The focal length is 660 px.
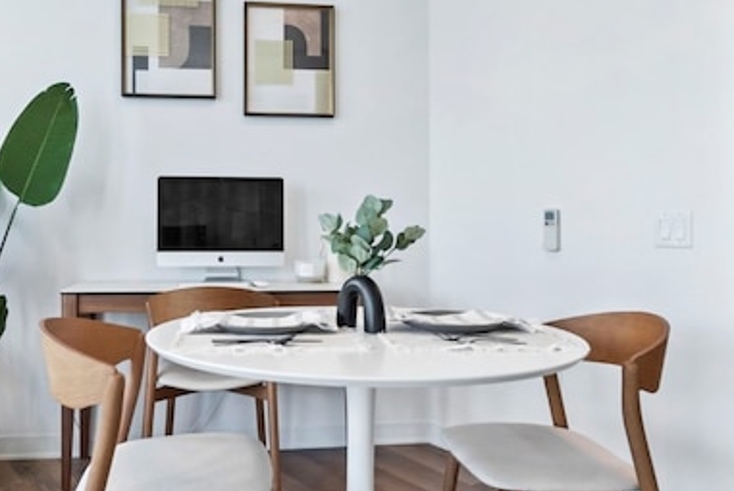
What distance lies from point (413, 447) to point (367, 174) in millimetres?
1343

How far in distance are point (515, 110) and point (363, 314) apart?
1591 mm

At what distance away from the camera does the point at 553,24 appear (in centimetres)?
269

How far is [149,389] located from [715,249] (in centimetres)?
194

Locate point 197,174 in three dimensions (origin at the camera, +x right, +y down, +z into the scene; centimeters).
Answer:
(-80, -33, 306)

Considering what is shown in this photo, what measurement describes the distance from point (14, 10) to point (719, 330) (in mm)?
3068

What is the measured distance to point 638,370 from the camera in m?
1.44

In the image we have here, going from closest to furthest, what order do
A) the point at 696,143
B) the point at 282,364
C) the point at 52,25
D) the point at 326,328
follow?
the point at 282,364 → the point at 326,328 → the point at 696,143 → the point at 52,25

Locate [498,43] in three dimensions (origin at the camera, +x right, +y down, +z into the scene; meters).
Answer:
(0.56, -0.87, 2.94)

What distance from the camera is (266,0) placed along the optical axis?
10.3ft

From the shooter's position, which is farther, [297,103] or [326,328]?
[297,103]

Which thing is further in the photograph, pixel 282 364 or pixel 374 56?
pixel 374 56

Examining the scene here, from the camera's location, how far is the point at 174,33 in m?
3.04

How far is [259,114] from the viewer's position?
3.11 metres

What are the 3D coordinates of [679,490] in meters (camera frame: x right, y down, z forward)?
(1.03, 0.81, 2.21)

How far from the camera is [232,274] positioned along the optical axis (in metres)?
3.05

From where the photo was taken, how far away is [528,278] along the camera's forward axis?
2.77 meters

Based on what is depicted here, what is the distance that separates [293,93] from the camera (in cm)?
316

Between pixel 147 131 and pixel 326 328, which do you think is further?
pixel 147 131

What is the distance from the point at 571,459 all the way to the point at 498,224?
5.02 feet

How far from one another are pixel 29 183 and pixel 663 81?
2.36 metres

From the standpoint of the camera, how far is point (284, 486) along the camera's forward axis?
2.59 m

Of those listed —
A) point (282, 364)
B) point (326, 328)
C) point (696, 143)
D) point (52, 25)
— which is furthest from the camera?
point (52, 25)
